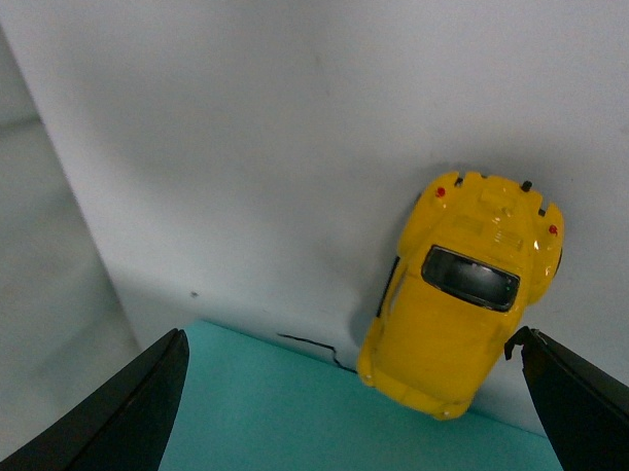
- What's the front-to-back distance from the yellow beetle toy at (x=464, y=296) to the light blue bin at (x=320, y=425), relative to the camera (centimeters)? Round it.
- 6 cm.
- Can you tell if the surface at (x=57, y=453) is more than 10 cm away from the camera? True or false?
- False.
- Compare the depth of the surface at (x=393, y=393) and the surface at (x=435, y=384); which is closer to the camera?
- The surface at (x=435, y=384).
